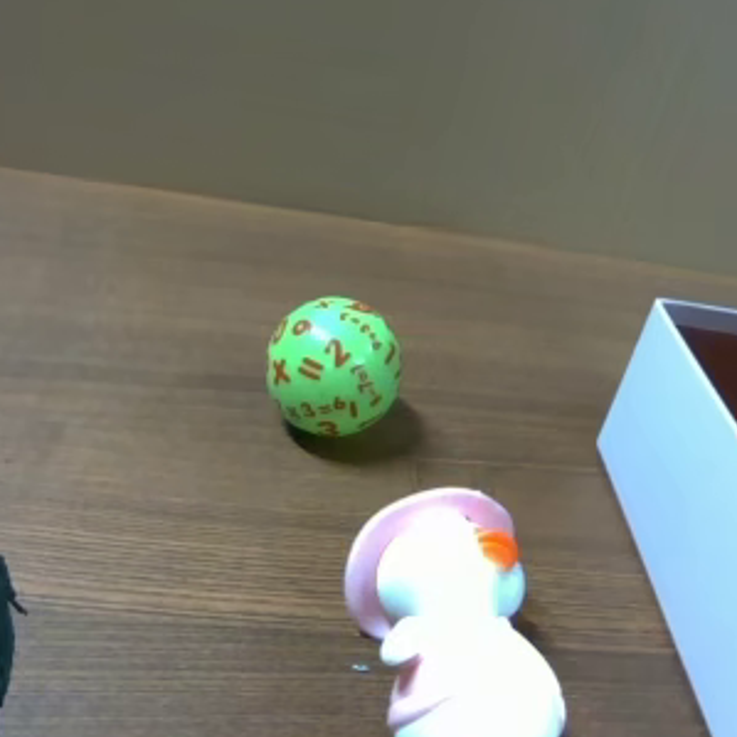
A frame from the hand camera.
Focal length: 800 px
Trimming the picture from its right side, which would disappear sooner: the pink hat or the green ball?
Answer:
The pink hat.
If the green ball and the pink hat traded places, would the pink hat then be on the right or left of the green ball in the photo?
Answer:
Left.
